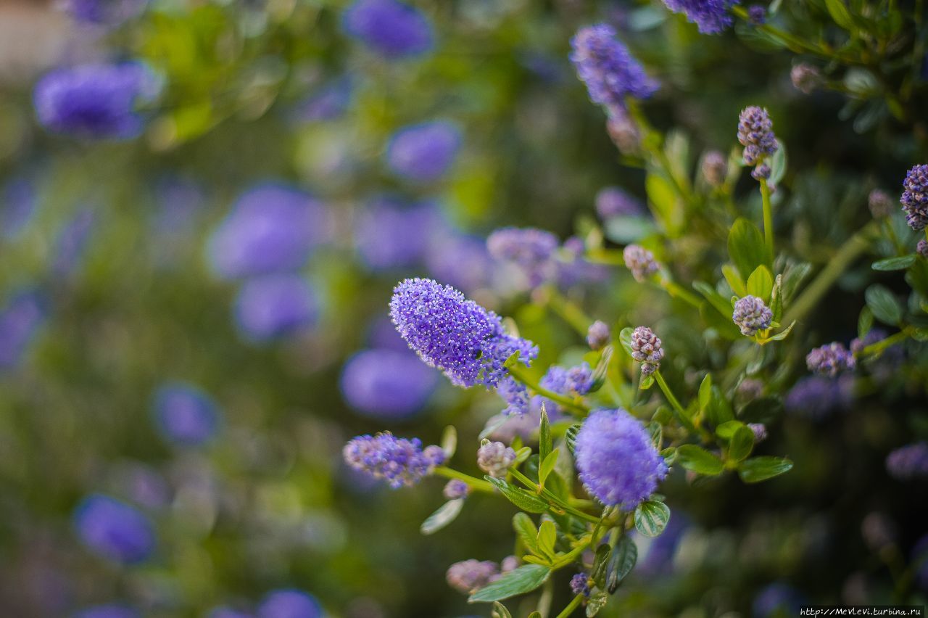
The round purple flower ball at pixel 96,99 — real length? A rough figure will do.
about 0.05 meters
How long is the green leaf at pixel 512,584 in actual size? A rough figure will do.
about 0.02 meters
Find the distance between the green leaf at pixel 512,584 and the camera. A rough figure will do.
about 0.27 meters
